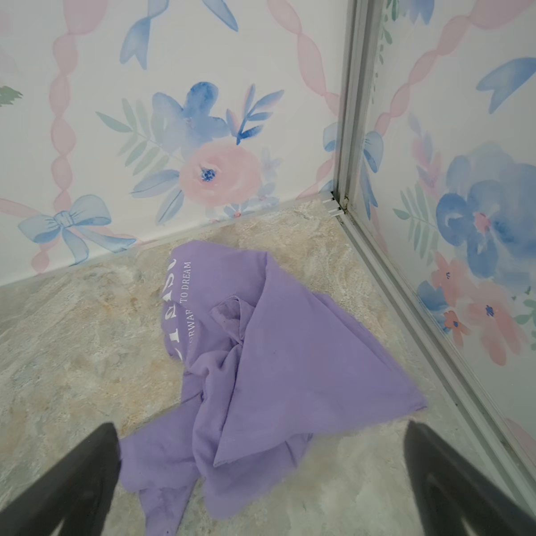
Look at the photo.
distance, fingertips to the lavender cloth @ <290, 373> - 26 cm.
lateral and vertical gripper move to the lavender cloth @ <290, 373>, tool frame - Right by 3 cm, down by 17 cm.
